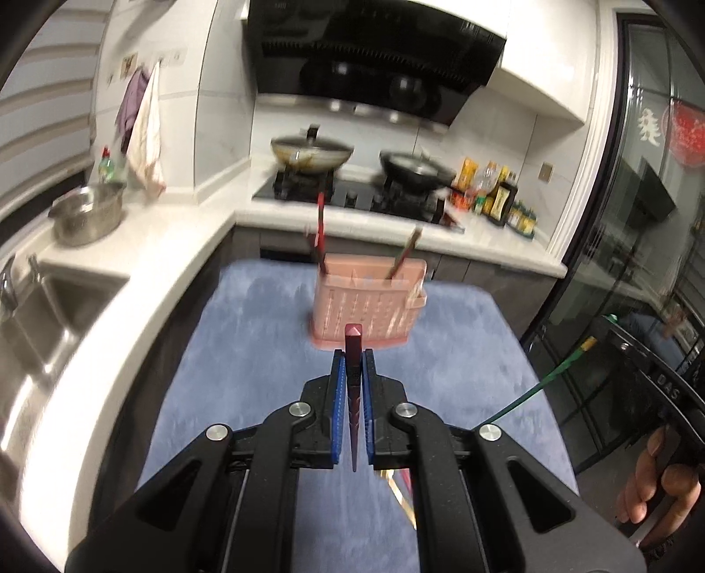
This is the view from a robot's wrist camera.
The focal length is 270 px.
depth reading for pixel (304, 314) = 52.4 centimeters
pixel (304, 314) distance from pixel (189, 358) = 23.7 centimeters
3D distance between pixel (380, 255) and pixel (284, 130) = 80.0 centimeters
